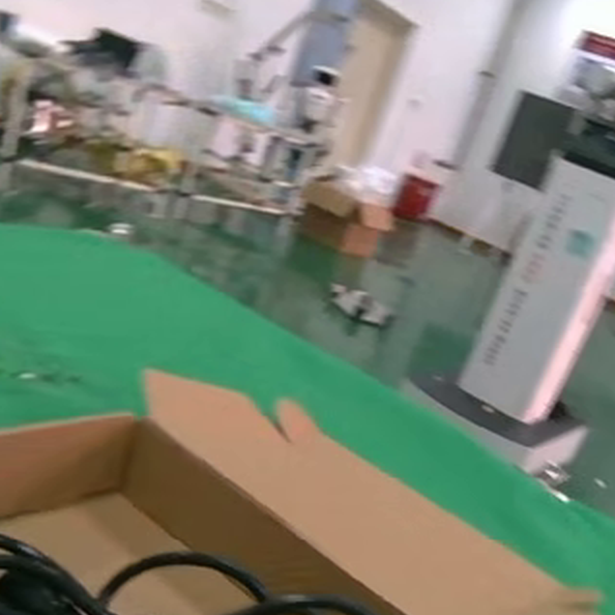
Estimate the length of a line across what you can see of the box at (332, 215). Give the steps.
Real span ≈ 61.8 cm
Opposite edges: (306, 204), (380, 237)
Apparent span = √((380 − 306)² + (237 − 204)²) = 81 px
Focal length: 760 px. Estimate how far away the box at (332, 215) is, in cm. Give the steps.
Depth = focal length × real span ÷ apparent span = 760 × 61.8 ÷ 81 = 579.9 cm
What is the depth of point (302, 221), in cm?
585.2
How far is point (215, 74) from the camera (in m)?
5.608
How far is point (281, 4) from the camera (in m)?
5.738
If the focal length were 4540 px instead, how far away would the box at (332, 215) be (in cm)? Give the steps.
Depth = focal length × real span ÷ apparent span = 4540 × 61.8 ÷ 81 = 3463.9 cm
